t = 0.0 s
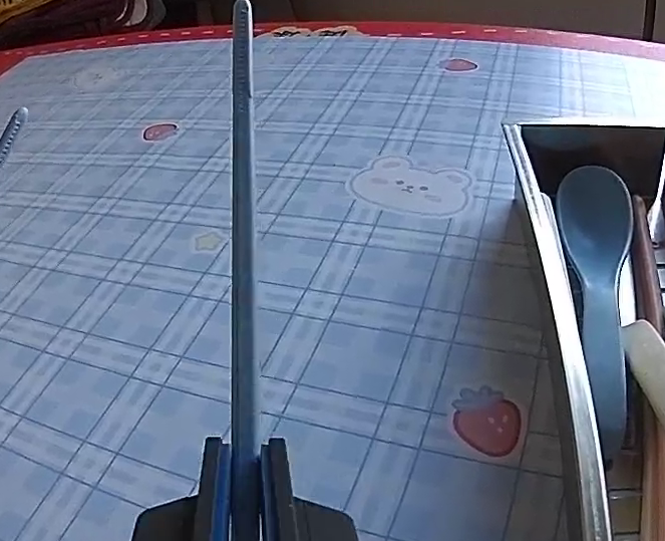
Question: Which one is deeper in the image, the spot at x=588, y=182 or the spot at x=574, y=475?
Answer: The spot at x=588, y=182

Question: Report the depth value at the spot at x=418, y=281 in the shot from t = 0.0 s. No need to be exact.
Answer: About 10 inches

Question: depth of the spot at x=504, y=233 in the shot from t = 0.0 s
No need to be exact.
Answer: About 11 inches

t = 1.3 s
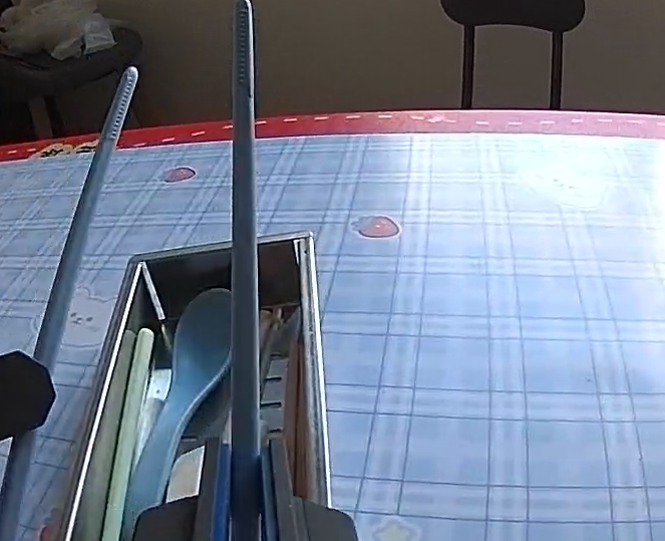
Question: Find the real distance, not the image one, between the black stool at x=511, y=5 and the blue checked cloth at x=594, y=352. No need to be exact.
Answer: About 33 inches

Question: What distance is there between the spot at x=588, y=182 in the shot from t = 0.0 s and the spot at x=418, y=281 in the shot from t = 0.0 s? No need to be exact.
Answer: About 4 inches

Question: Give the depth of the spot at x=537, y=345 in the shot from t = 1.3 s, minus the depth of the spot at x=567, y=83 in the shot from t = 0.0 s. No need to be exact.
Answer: -5 inches

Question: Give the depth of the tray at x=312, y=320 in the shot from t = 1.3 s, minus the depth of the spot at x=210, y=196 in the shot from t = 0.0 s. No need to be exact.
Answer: -3 inches

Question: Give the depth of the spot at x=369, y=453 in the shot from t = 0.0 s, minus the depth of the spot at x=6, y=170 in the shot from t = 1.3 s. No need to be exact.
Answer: -14 inches

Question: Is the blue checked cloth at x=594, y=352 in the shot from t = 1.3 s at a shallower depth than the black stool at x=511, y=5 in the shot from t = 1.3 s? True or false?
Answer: True

